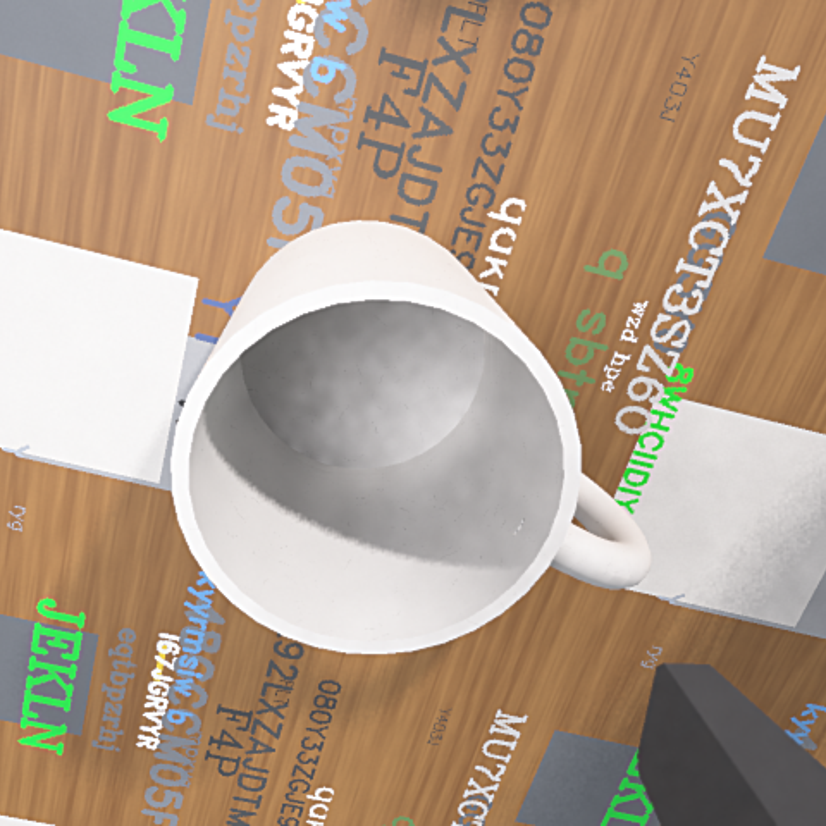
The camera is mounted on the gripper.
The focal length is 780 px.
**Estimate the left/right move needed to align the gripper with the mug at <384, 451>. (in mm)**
Right by 28 mm

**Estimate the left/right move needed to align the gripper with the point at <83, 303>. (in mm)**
Left by 56 mm

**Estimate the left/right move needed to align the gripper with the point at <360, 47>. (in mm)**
Right by 20 mm

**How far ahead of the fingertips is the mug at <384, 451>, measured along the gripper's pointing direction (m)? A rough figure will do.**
0.15 m

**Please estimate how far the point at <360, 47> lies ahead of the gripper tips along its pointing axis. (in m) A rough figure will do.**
0.15 m

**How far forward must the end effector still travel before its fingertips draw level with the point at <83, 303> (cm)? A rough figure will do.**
15 cm

